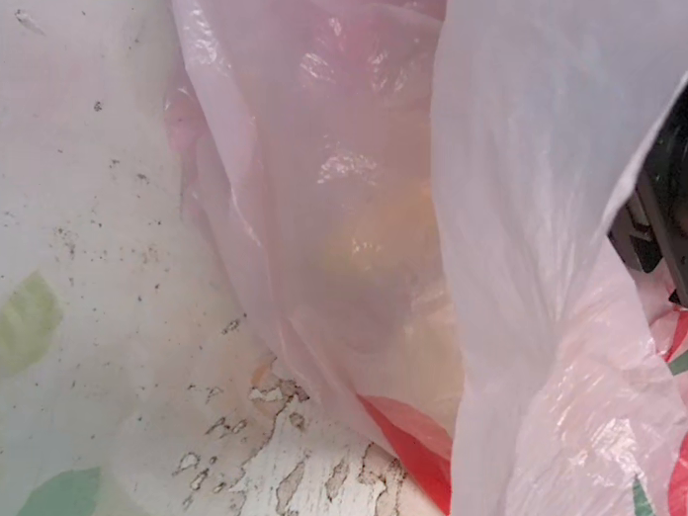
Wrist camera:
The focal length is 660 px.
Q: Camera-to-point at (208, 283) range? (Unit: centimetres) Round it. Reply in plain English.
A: 25 centimeters.
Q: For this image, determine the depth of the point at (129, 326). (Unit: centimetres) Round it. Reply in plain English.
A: Looks like 24 centimeters.
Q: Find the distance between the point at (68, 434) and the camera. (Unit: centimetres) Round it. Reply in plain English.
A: Estimated at 22 centimeters.
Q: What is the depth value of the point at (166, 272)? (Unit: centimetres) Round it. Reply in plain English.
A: The camera is 25 centimeters from the point at (166, 272).
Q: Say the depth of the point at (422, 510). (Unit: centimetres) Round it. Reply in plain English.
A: I'd estimate 23 centimeters.
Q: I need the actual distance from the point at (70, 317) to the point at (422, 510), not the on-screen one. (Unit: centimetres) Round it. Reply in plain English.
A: Close to 13 centimeters.
